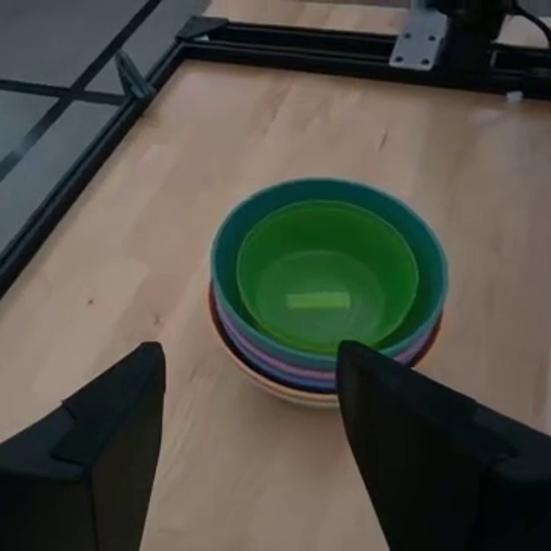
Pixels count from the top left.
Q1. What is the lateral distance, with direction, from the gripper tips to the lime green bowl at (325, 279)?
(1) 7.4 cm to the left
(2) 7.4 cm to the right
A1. 2

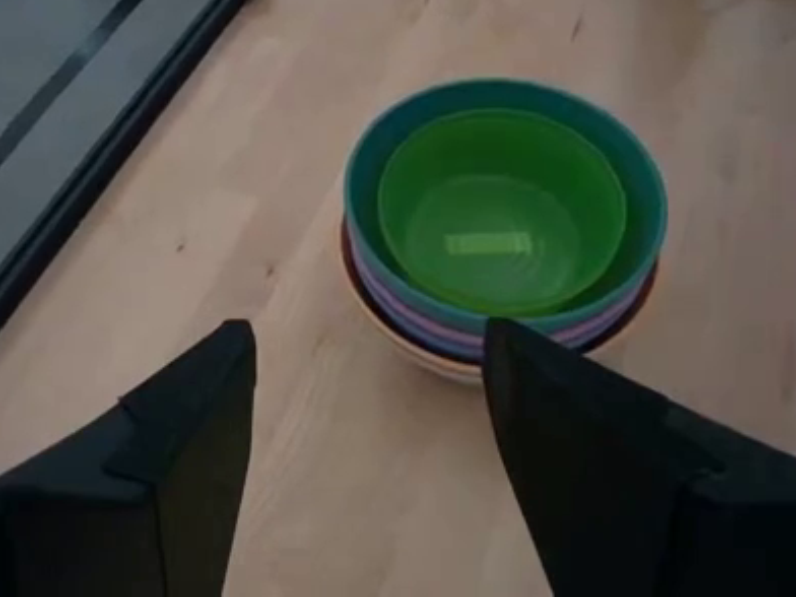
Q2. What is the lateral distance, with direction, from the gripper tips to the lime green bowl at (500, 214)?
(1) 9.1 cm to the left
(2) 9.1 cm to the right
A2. 2

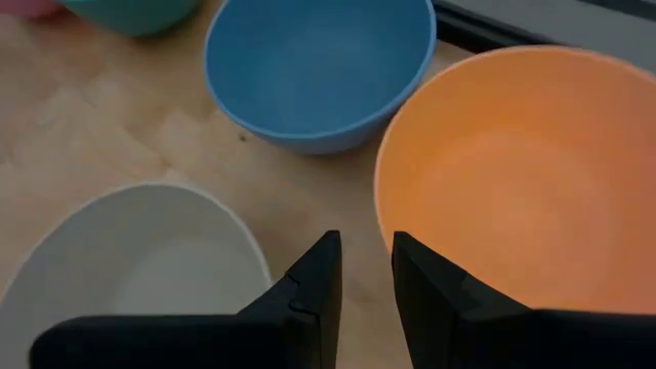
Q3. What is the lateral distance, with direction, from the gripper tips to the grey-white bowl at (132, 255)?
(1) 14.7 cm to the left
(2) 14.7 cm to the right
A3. 1

